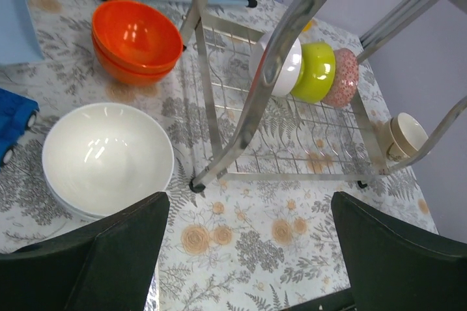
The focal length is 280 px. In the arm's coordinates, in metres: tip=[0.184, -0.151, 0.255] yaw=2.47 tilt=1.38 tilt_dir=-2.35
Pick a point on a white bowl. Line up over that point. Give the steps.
White bowl: pixel (107, 153)
Where the gripper would land: (148, 255)
Error right in the image ≈ -0.073 m
Error up in the image ≈ 0.099 m
Image right, in the arm's axes = (cos(yaw), sin(yaw)) = (cos(2.47), sin(2.47)) = (-0.783, 0.622)
Image up, in the arm's axes = (-sin(yaw), cos(yaw)) = (-0.622, -0.783)
Move = error right · image right + error up · image up = -0.073 · (-0.783, 0.622) + 0.099 · (-0.622, -0.783) = (-0.004, -0.123) m
Target = tip + move = (0.184, -0.151) + (-0.004, -0.123) = (0.180, -0.274) m
Distance to move = √((-0.004)² + (-0.123)²) = 0.123 m
Already lined up (within 0.02 m)? 0.123 ≥ 0.02, so no
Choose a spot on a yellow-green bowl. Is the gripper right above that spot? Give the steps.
Yellow-green bowl: pixel (311, 89)
Where the gripper would land: (148, 255)
Error right in the image ≈ 0.205 m
Error up in the image ≈ 0.283 m
Image right, in the arm's axes = (cos(yaw), sin(yaw)) = (cos(2.47), sin(2.47)) = (-0.783, 0.622)
Image up, in the arm's axes = (-sin(yaw), cos(yaw)) = (-0.622, -0.783)
Move = error right · image right + error up · image up = 0.205 · (-0.783, 0.622) + 0.283 · (-0.622, -0.783) = (-0.337, -0.094) m
Target = tip + move = (0.184, -0.151) + (-0.337, -0.094) = (-0.153, -0.245) m
Distance to move = √((-0.337)² + (-0.094)²) = 0.350 m
Lined up (within 0.02 m)? 0.350 ≥ 0.02, so no
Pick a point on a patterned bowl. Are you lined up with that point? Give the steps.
Patterned bowl: pixel (341, 92)
Where the gripper would land: (148, 255)
Error right in the image ≈ 0.273 m
Error up in the image ≈ 0.299 m
Image right, in the arm's axes = (cos(yaw), sin(yaw)) = (cos(2.47), sin(2.47)) = (-0.783, 0.622)
Image up, in the arm's axes = (-sin(yaw), cos(yaw)) = (-0.622, -0.783)
Move = error right · image right + error up · image up = 0.273 · (-0.783, 0.622) + 0.299 · (-0.622, -0.783) = (-0.400, -0.064) m
Target = tip + move = (0.184, -0.151) + (-0.400, -0.064) = (-0.216, -0.215) m
Distance to move = √((-0.400)² + (-0.064)²) = 0.405 m
Lined up (within 0.02 m)? 0.405 ≥ 0.02, so no
